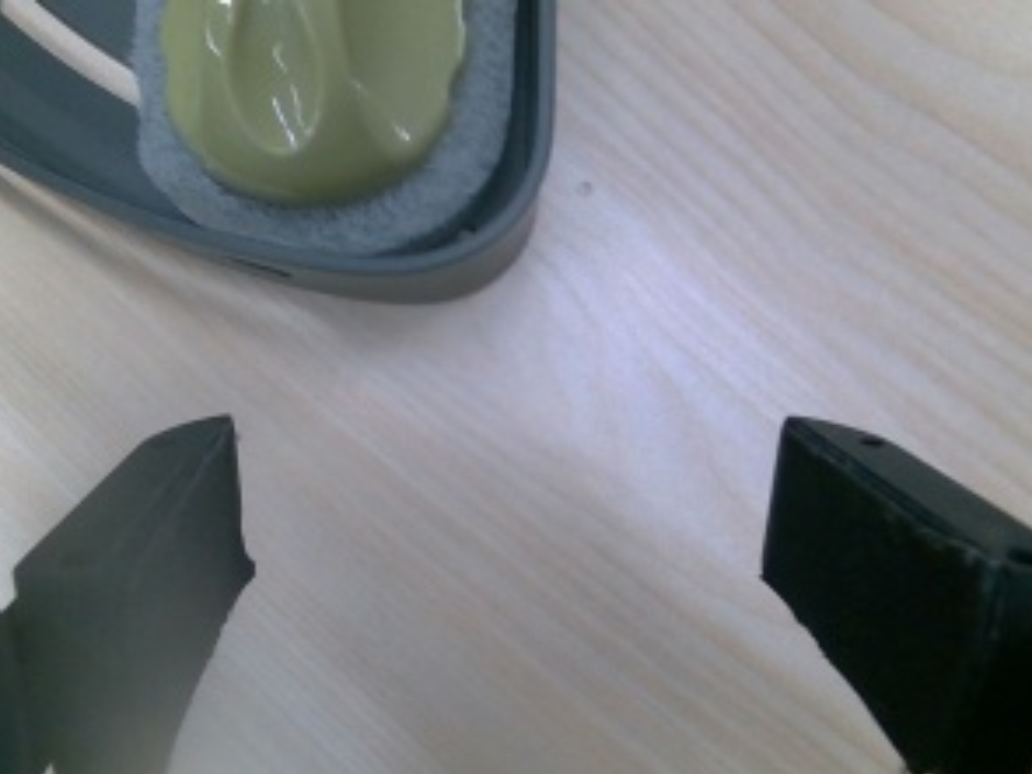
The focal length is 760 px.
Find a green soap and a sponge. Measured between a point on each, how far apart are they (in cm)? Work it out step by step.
Green soap: pixel (306, 78), depth ≈ 13.8 cm
Sponge: pixel (407, 218), depth ≈ 15.4 cm
Difference across the image ≈ 2.8 cm
Depth difference = 15.4 − 13.8 = 1.6 cm
Total distance = √(difference across the image² + depth difference²) = √(2.8² + 1.6²) = 3.2 cm
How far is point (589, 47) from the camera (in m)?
0.178
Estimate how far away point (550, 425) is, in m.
0.180
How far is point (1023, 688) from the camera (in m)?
0.068
